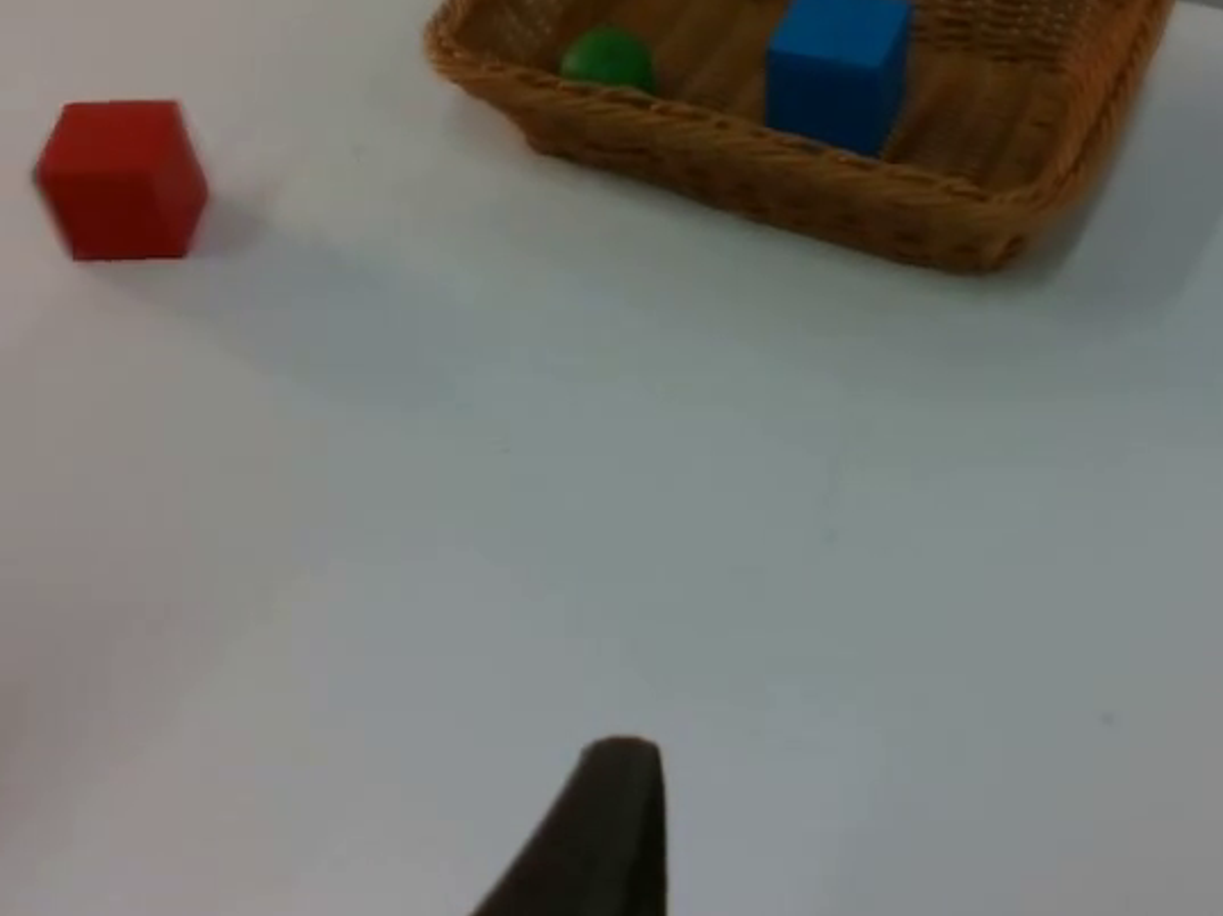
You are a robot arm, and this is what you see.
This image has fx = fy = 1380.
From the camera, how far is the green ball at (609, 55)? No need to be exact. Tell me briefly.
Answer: About 598 mm from the camera.
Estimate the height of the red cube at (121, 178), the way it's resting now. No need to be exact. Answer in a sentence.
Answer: It's 47 mm tall.
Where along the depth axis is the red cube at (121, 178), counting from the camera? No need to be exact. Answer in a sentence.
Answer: I'd estimate 566 mm.
